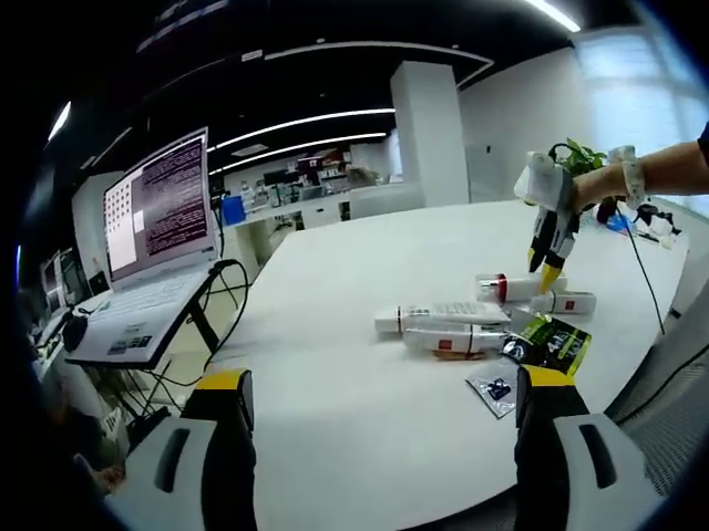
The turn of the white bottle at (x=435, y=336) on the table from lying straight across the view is 22°.
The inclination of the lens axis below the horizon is 21°.
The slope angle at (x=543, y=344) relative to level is 3°.
